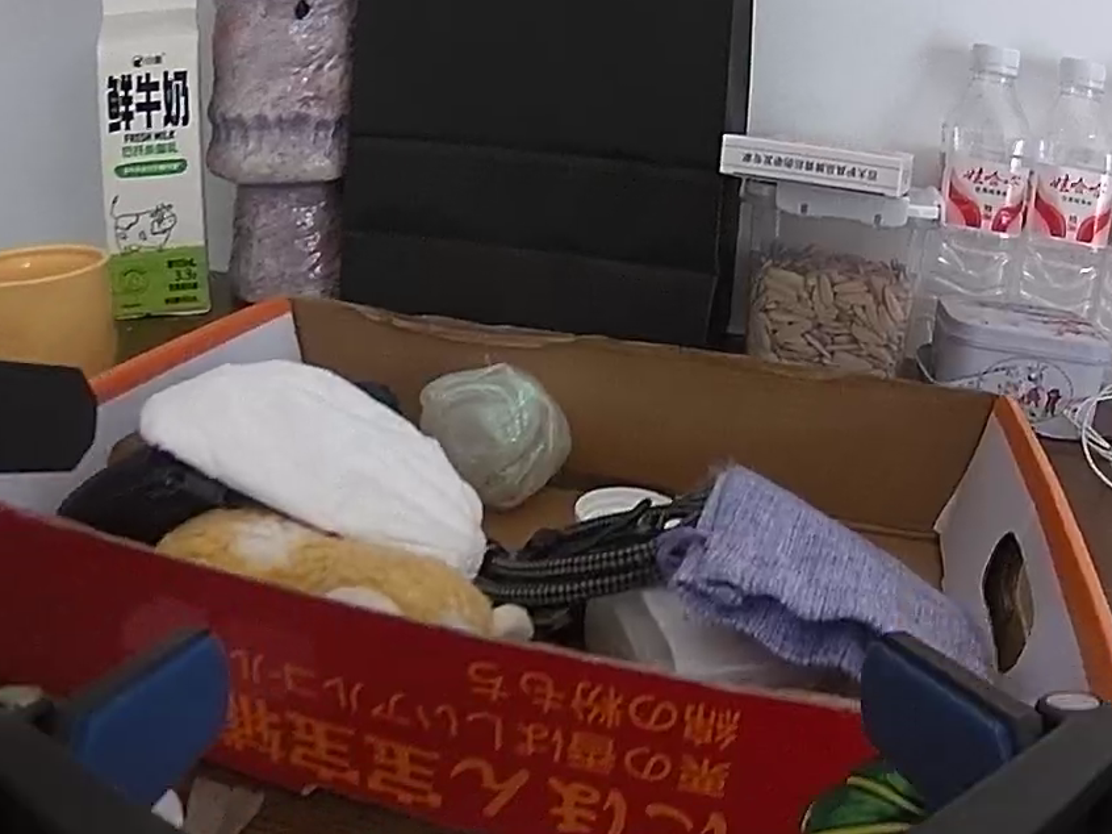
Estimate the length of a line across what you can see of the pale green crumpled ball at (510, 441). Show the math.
True size: about 6.1 cm
Endpoints: (452, 372), (548, 486)
Size in pixels = sqrt((548 - 452)^2 + (486 - 372)^2) = 149 px
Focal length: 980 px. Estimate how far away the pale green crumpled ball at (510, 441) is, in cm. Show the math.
Distance = focal length * true size / size in pixels = 980 * 6.1 / 149 = 40.1 cm
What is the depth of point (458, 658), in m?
0.207
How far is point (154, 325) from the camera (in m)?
0.645
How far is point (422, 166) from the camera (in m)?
0.629
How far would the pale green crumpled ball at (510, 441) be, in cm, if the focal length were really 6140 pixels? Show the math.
Distance = focal length * true size / size in pixels = 6140 * 6.1 / 149 = 251.4 cm
